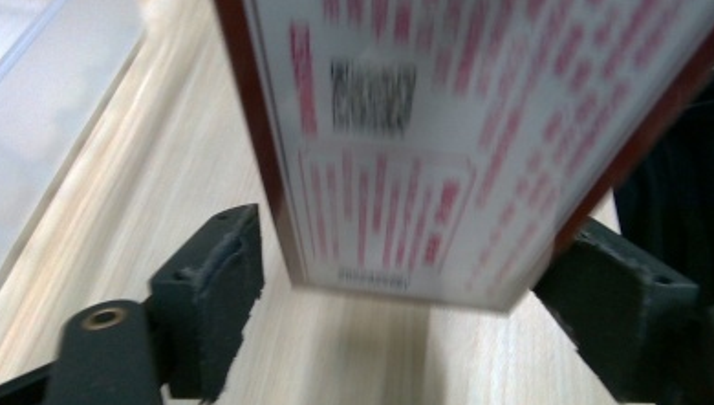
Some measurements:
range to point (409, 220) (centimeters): 8.9
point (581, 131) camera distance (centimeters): 6.7
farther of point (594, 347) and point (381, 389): point (381, 389)
